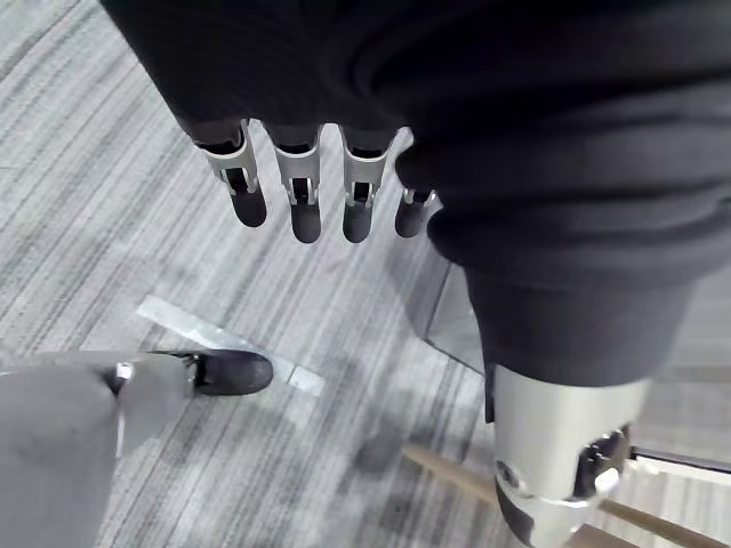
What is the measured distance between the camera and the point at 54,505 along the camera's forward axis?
0.160 metres

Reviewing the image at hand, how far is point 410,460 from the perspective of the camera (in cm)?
58.5

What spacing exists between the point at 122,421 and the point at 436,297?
0.511 meters

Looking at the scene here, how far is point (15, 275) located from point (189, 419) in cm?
29.8

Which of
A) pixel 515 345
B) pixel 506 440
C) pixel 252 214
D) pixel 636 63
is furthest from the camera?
pixel 252 214

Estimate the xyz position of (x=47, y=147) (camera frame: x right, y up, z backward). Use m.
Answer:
(-0.470, 0.198, -0.495)

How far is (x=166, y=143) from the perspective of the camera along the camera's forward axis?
0.543 m

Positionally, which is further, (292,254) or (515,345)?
(292,254)

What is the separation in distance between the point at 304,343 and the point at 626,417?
513 millimetres

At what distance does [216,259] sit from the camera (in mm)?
537

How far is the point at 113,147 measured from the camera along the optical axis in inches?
20.48

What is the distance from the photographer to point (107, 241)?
0.498 metres

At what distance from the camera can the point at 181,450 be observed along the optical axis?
48.3cm

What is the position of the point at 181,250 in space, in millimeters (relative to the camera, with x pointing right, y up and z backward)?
(-292, 52, -524)

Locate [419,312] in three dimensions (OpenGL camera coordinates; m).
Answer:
(0.084, -0.050, -0.633)

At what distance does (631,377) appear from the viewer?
0.069 meters

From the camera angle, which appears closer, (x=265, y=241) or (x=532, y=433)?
(x=532, y=433)

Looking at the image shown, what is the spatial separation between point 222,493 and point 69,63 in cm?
68.3

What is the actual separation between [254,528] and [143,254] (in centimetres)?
42.7

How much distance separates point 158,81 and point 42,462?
0.580 ft

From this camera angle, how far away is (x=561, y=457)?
0.294 ft

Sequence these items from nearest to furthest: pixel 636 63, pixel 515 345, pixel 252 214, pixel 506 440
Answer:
pixel 636 63 < pixel 515 345 < pixel 506 440 < pixel 252 214

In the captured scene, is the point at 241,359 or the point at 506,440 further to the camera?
the point at 241,359
